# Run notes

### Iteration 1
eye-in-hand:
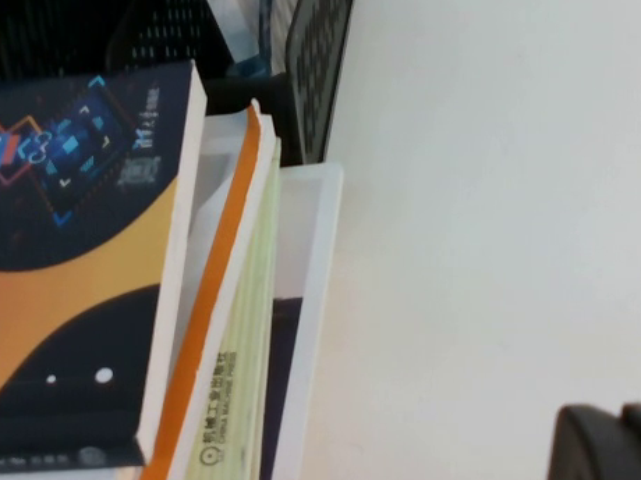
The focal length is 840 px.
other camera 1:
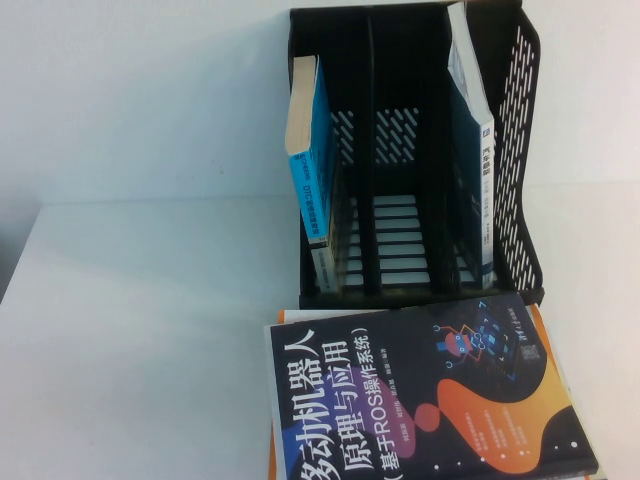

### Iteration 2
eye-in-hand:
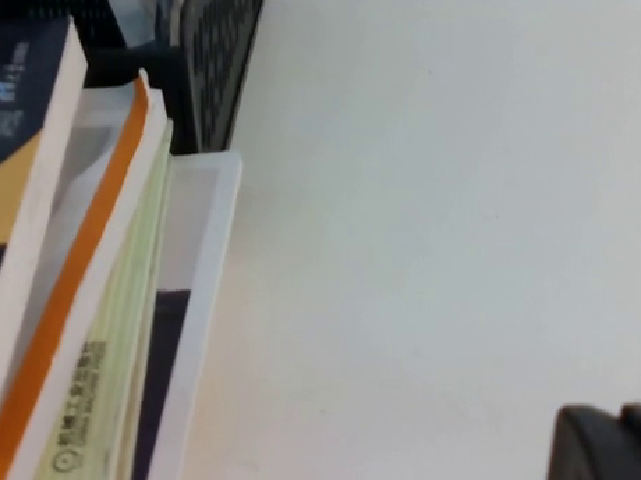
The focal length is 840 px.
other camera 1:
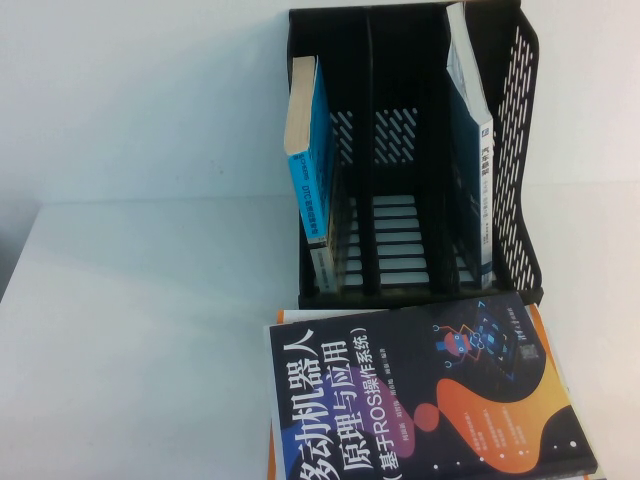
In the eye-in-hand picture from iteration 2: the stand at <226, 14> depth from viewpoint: 0.415 metres
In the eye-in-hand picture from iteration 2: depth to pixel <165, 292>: 0.284 metres
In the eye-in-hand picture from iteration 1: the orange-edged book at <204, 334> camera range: 0.274 metres
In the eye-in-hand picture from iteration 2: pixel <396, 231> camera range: 0.380 metres
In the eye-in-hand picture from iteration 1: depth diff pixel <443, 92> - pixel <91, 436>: 0.269 metres
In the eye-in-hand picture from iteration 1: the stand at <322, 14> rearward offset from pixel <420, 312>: 0.067 metres
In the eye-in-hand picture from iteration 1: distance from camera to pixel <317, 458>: 0.331 metres
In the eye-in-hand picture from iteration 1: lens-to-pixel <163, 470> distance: 0.240 metres
